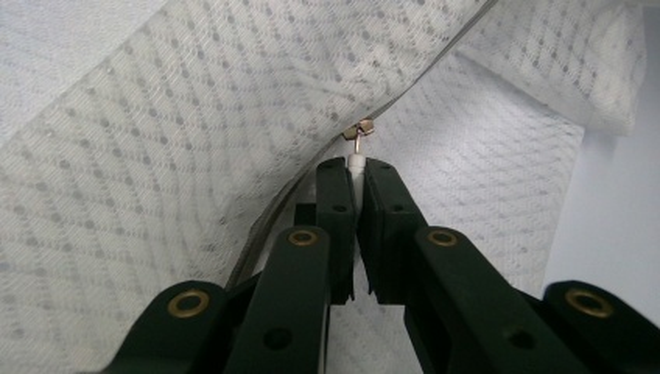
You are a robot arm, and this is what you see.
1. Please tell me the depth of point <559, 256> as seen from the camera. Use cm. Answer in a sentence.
I'd estimate 13 centimetres.
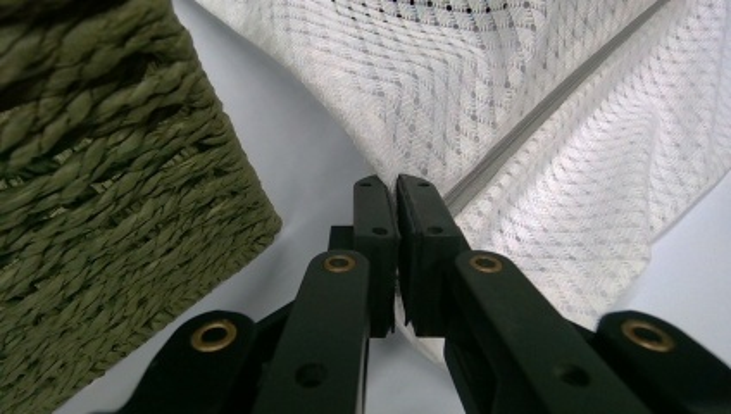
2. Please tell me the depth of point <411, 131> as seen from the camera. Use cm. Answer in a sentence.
I'd estimate 14 centimetres.
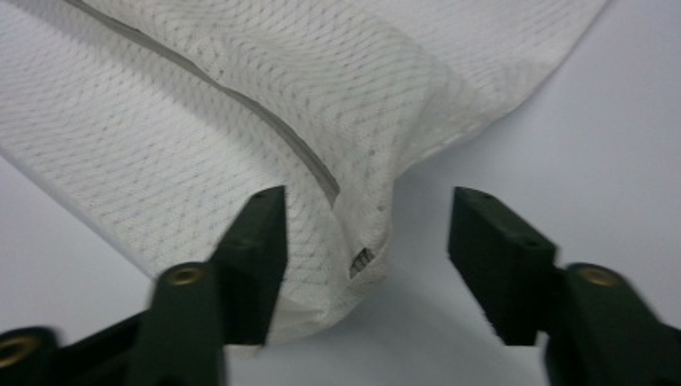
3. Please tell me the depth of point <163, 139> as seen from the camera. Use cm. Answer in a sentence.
I'd estimate 18 centimetres.
